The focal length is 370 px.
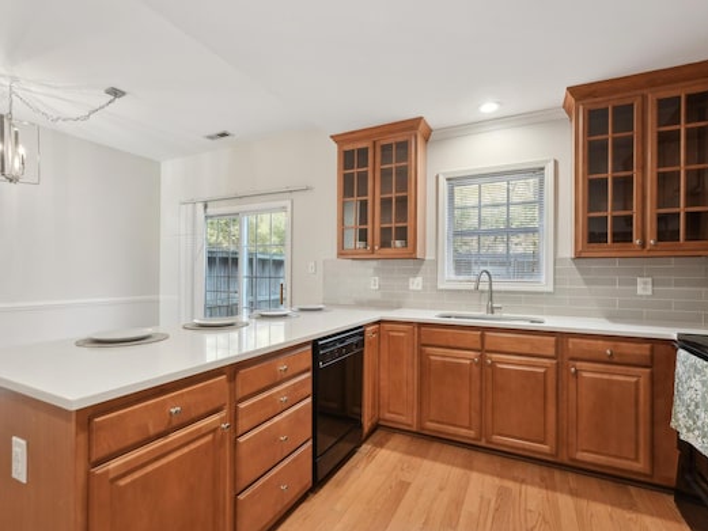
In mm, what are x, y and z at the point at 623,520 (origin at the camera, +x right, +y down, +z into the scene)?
(1337, 1272, 1840)

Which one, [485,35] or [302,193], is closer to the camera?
[485,35]

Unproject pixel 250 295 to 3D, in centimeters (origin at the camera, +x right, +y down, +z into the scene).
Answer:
(-118, 34, 416)

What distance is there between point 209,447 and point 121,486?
322mm

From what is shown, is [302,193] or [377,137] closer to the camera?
[377,137]

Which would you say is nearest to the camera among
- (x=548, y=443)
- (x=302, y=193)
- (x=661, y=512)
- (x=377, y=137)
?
(x=661, y=512)

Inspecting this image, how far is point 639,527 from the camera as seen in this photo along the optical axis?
5.89ft

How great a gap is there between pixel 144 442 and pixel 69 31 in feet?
8.05

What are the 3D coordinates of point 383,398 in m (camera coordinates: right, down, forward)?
(0.22, 1.00, 2.74)

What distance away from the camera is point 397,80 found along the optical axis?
2.43 m

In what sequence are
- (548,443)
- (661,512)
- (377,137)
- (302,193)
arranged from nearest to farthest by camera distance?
(661,512) < (548,443) < (377,137) < (302,193)

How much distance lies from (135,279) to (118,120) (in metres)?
1.94

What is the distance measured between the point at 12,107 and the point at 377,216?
3.39 metres

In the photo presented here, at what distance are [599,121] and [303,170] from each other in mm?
2510

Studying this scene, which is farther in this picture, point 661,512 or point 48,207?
point 48,207

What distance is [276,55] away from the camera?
84.4 inches

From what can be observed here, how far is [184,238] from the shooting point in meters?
4.58

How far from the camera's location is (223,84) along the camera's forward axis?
2868 mm

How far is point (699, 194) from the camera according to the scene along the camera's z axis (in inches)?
88.3

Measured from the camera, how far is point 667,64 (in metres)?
2.19

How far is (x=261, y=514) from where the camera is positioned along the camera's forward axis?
1594mm

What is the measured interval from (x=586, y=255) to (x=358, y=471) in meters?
2.04

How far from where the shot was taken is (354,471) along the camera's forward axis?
225 centimetres
